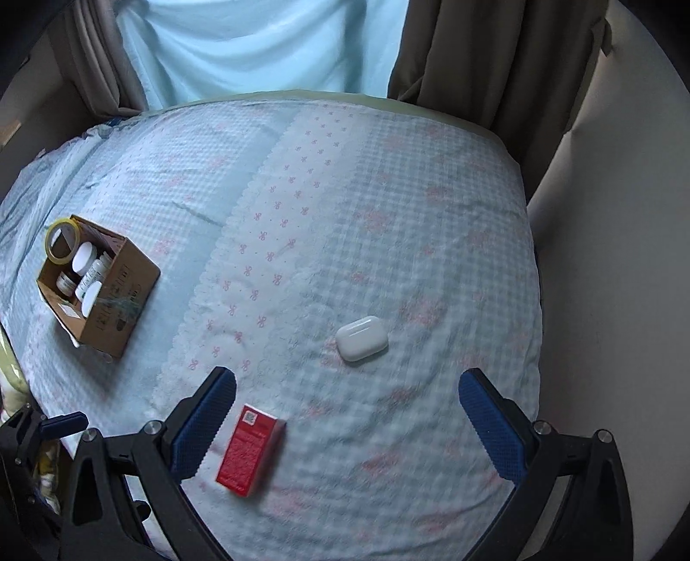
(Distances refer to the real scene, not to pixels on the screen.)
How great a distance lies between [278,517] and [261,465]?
77mm

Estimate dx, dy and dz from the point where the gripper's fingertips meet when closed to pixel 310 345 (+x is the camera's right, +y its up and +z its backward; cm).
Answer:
(-4.3, -2.4, -18.3)

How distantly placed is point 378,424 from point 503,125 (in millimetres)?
766

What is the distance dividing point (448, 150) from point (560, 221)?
1.058ft

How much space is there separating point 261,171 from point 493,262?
42.4cm

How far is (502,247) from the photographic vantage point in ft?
1.195

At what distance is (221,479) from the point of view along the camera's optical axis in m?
0.208

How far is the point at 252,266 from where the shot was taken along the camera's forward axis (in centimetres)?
35.6

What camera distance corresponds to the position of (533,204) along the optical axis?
58.1 centimetres

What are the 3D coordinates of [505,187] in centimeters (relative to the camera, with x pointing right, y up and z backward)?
(31.5, 21.4, -42.2)

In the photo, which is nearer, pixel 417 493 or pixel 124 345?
pixel 417 493

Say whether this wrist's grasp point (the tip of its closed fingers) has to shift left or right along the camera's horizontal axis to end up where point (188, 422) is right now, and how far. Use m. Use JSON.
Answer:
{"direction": "left", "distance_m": 0.054}

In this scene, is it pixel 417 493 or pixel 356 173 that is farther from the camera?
pixel 356 173

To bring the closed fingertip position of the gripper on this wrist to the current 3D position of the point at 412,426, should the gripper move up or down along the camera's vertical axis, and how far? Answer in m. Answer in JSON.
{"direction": "down", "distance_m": 0.110}

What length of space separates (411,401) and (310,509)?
0.570 feet

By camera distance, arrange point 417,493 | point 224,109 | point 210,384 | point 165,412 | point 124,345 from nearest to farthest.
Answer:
point 210,384 < point 417,493 < point 165,412 < point 124,345 < point 224,109

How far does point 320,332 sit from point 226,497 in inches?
9.70

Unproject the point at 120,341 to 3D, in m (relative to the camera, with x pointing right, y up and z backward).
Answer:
(-0.349, -0.070, -0.294)

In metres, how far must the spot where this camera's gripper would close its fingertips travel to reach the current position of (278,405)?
0.198

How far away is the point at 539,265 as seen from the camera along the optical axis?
1.756ft

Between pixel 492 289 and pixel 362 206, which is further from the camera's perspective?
pixel 362 206

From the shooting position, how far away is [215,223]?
1.273ft

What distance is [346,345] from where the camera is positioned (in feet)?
0.978

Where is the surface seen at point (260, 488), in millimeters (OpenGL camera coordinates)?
(-98, -221, -233)

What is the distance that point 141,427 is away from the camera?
0.838 feet

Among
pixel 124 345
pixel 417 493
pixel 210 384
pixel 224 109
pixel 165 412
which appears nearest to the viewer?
pixel 210 384

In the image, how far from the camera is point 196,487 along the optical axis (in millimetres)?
227
